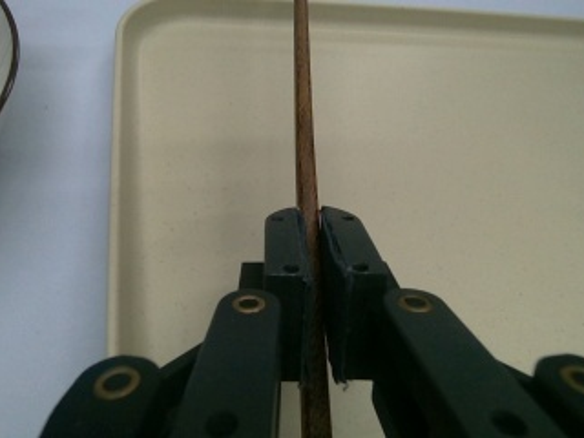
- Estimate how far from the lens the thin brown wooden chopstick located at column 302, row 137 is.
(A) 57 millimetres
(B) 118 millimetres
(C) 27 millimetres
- B
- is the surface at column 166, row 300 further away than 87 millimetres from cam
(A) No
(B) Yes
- B
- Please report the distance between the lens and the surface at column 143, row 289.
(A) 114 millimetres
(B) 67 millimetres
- A
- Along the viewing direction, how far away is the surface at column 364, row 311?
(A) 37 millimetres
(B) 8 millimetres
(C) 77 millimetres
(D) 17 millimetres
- C
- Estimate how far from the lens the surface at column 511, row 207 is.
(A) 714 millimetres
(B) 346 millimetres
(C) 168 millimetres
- C
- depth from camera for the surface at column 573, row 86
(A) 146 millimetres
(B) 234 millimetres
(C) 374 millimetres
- B
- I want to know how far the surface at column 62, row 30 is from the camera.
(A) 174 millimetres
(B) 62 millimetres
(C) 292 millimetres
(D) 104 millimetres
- A
